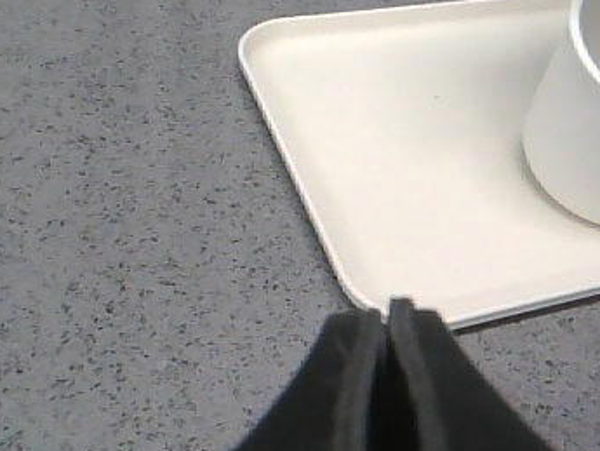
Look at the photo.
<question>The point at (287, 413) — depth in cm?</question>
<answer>~9.1 centimeters</answer>
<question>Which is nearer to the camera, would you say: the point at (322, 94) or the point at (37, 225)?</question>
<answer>the point at (37, 225)</answer>
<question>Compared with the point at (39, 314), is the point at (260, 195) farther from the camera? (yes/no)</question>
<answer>yes</answer>
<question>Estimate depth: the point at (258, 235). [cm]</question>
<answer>~36.0 centimeters</answer>
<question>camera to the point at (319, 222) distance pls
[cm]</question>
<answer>~34.9 centimeters</answer>
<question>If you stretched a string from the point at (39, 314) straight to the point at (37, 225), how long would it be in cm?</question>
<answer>~4.6 centimeters</answer>
